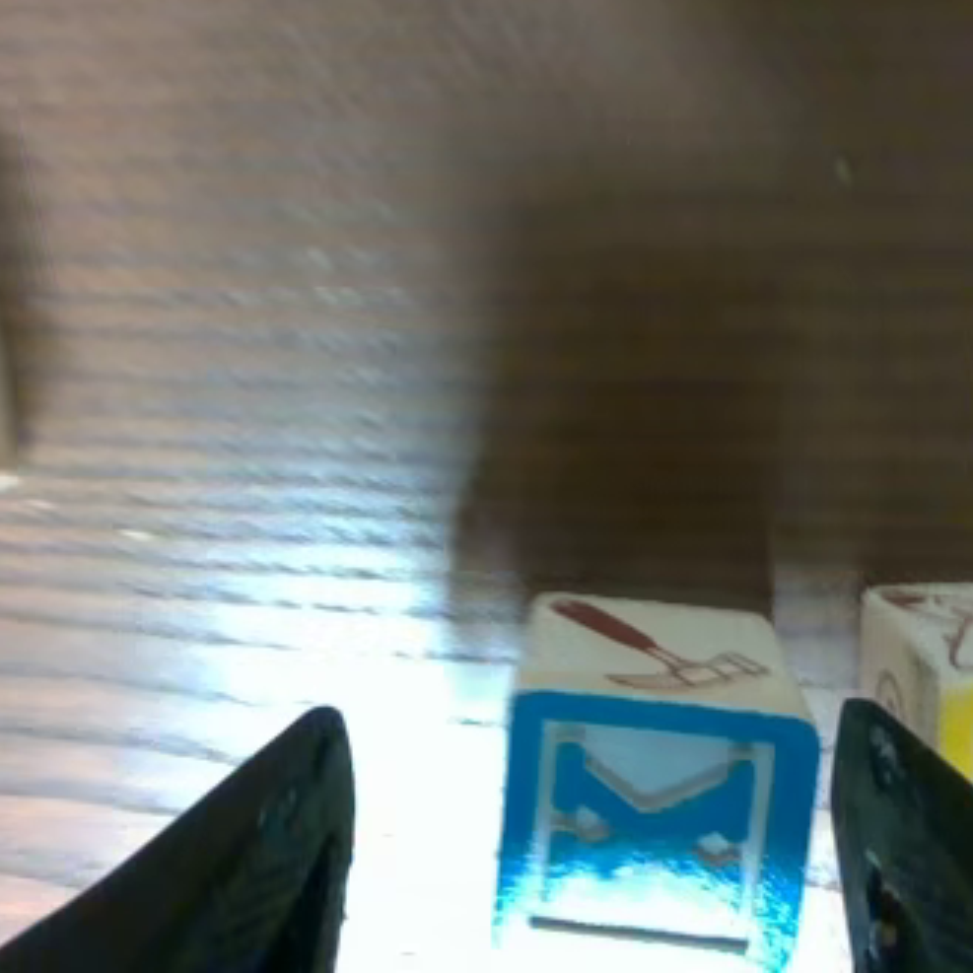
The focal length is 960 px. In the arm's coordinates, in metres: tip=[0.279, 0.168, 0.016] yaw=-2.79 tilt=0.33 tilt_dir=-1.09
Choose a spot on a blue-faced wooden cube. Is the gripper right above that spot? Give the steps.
Blue-faced wooden cube: at (660, 740)
Spot straight below the gripper: (574, 788)
Error right in the image ≈ 0.008 m
Error up in the image ≈ 0.005 m
Image right, in the arm's axes = (cos(yaw), sin(yaw)) = (cos(-2.79), sin(-2.79)) = (-0.939, -0.344)
Image up, in the arm's axes = (-sin(yaw), cos(yaw)) = (0.344, -0.939)
Move = error right * image right + error up * image up = 0.008 * (-0.939, -0.344) + 0.005 * (0.344, -0.939) = (-0.006, -0.007) m
Target = tip + move = (0.279, 0.168) + (-0.006, -0.007) = (0.273, 0.161) m
Distance to move = sqrt((-0.006)^2 + (-0.007)^2) = 0.009 m
Lined up (within 0.02 m)? 0.009 < 0.02, so yes
